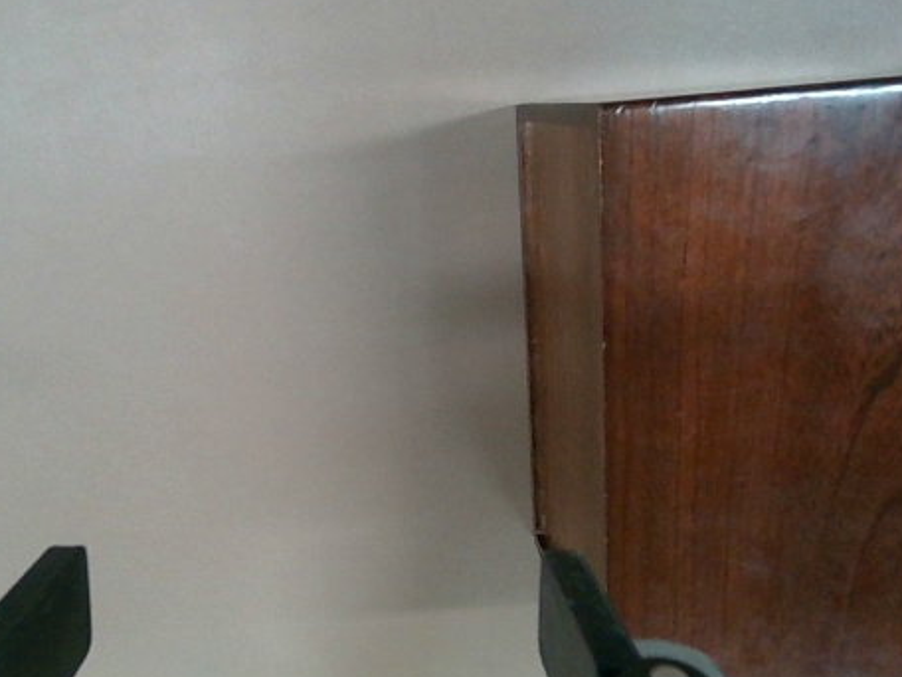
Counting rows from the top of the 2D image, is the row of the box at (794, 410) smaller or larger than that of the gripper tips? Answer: smaller
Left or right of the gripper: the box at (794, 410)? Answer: right
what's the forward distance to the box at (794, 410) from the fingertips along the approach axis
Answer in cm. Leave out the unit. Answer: 21.2
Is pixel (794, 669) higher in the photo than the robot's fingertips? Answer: no
